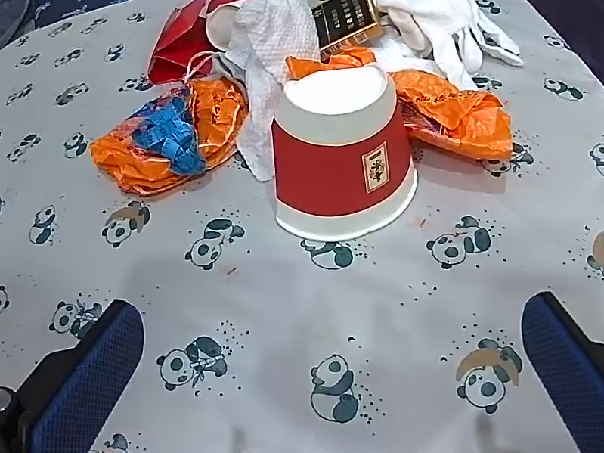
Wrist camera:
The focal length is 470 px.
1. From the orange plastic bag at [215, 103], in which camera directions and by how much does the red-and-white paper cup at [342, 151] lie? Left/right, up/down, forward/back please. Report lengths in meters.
0.084 metres to the right; 0.035 metres down; 0.099 metres back
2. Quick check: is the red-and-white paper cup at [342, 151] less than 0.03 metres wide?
No
